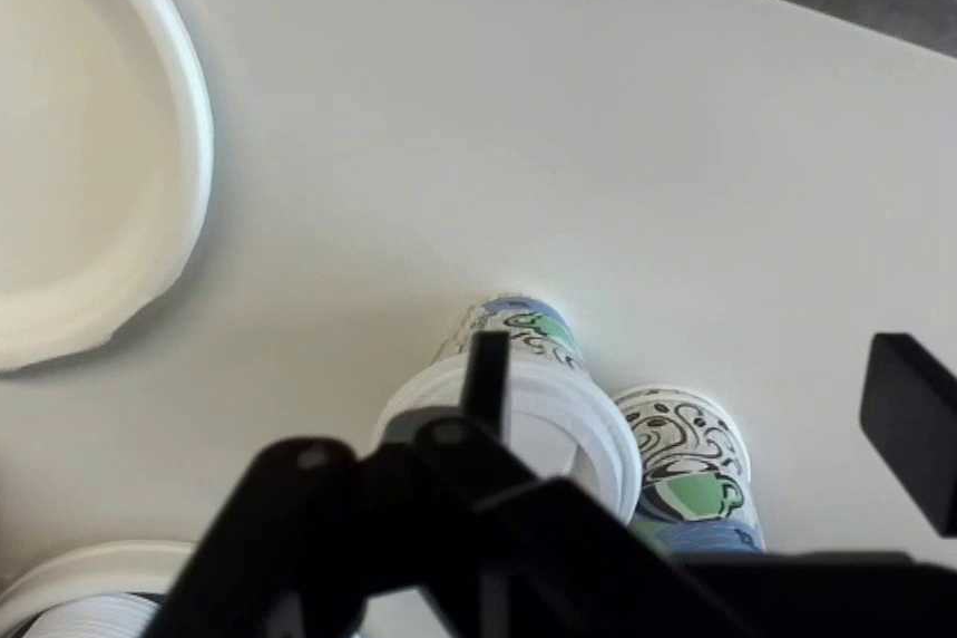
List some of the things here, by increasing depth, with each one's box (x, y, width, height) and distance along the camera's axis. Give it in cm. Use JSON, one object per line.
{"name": "white plastic lid", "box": [374, 354, 268, 168], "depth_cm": 26.7}
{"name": "patterned paper cup", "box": [434, 294, 154, 82], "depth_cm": 33.0}
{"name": "coffee pod", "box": [614, 385, 148, 168], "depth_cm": 33.2}

